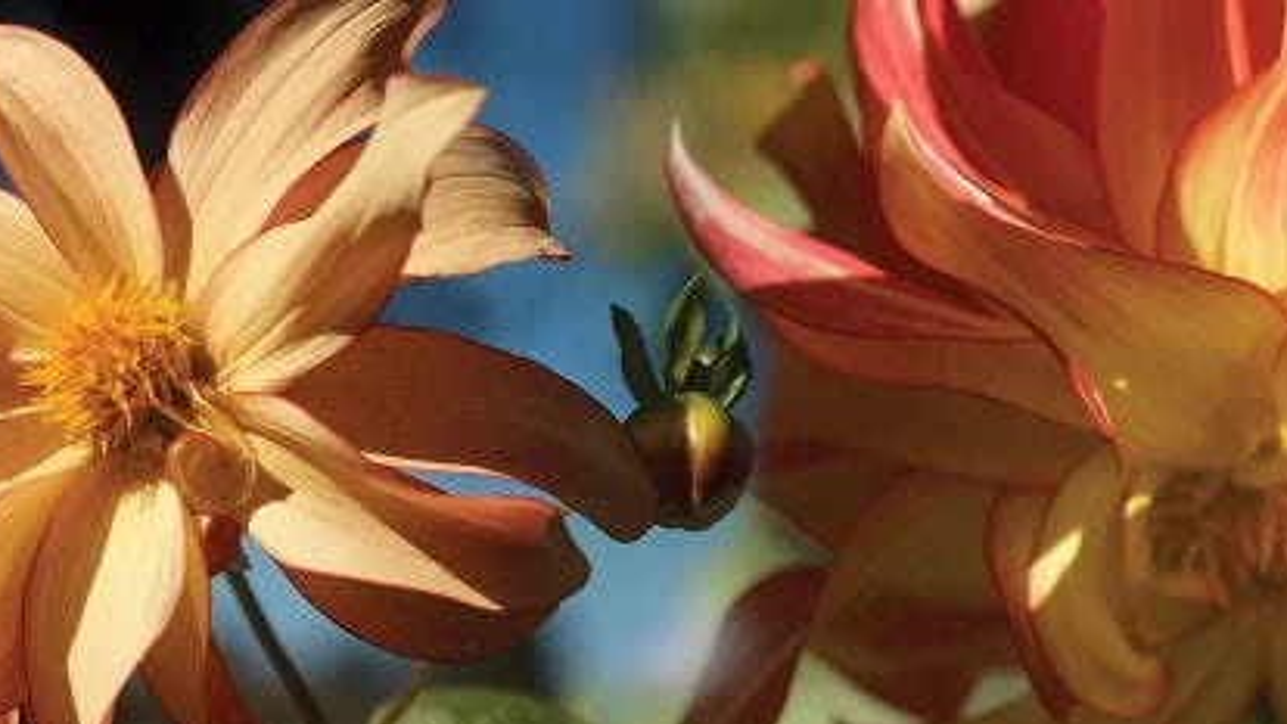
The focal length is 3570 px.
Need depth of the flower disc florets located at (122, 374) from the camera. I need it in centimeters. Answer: 39.2
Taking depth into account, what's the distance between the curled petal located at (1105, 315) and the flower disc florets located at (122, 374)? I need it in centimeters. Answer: 10.9
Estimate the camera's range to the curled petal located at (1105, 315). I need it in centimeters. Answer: 39.7
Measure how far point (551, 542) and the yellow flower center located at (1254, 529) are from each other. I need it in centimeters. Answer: 9.3
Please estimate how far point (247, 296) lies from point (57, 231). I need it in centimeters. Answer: 2.4
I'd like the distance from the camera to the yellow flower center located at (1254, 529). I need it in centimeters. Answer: 42.2
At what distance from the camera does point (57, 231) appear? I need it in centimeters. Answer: 39.3
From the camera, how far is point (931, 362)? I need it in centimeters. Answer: 41.9
